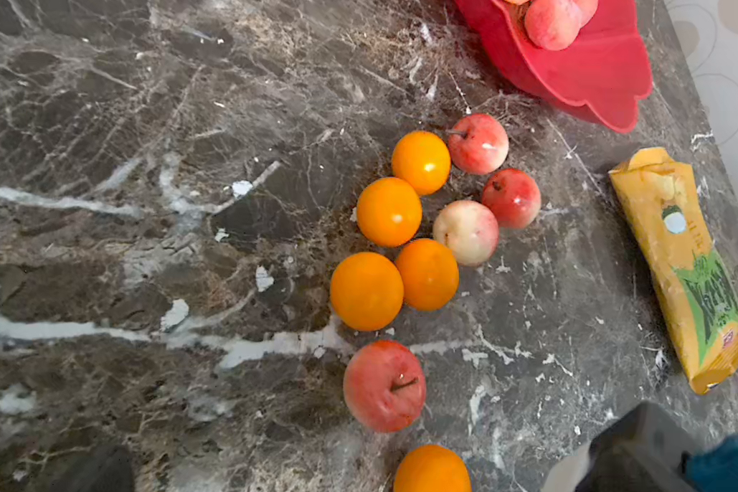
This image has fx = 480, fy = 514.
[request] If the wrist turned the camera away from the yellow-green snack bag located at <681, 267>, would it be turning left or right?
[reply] left
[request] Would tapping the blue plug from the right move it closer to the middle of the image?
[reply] yes
